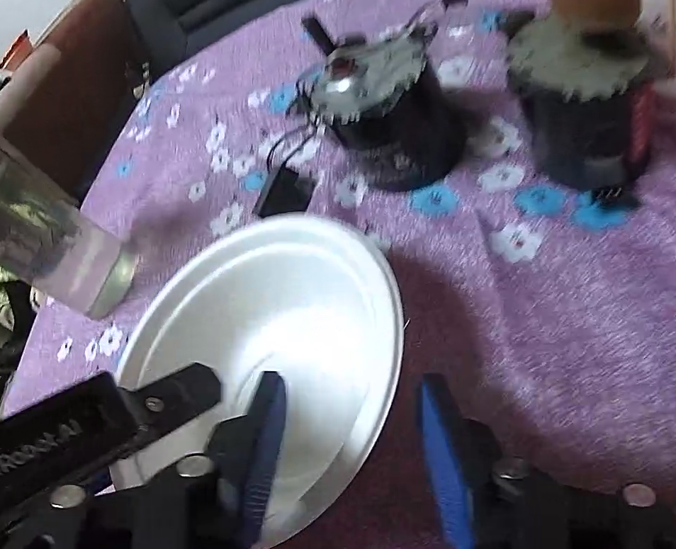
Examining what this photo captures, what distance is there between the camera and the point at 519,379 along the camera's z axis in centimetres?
13.6

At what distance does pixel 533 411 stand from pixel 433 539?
5.5 cm

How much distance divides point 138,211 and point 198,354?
0.197 meters

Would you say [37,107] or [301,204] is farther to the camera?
[37,107]

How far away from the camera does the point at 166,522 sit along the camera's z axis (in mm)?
61

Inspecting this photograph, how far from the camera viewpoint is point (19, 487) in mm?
69

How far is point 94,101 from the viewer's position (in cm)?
121.4

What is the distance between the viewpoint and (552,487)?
0.226 feet

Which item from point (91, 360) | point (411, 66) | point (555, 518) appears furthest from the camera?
point (91, 360)

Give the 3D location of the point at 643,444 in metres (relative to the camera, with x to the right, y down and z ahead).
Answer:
(0.095, 0.054, 0.104)

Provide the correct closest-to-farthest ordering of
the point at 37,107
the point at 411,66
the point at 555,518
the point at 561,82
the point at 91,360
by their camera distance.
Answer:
the point at 555,518 → the point at 561,82 → the point at 411,66 → the point at 91,360 → the point at 37,107

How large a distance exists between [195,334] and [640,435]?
18.3cm

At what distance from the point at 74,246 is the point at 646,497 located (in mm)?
314

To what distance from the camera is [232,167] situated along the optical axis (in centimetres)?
28.9

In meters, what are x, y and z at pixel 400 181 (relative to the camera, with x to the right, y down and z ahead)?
(0.029, -0.043, 0.195)

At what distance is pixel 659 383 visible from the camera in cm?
11.0

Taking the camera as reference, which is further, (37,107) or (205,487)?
(37,107)

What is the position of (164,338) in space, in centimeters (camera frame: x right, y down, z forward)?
(-7.9, 2.9, 18.6)

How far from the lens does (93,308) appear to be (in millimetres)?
286

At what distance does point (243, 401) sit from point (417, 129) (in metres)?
0.141

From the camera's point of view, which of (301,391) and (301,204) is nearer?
(301,391)

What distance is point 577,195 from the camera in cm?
15.6

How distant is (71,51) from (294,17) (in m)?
1.260
